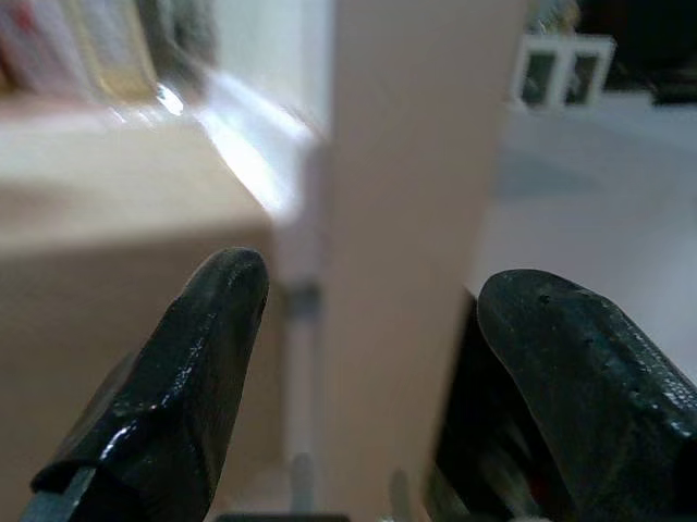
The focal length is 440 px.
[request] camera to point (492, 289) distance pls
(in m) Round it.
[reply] 0.10 meters
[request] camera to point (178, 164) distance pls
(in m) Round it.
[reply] 0.23 meters
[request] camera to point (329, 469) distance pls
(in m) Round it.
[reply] 0.30 meters
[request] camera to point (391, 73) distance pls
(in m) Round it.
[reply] 0.18 meters
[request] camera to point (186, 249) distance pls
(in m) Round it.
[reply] 0.18 meters
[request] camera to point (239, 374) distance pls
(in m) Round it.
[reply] 0.08 meters
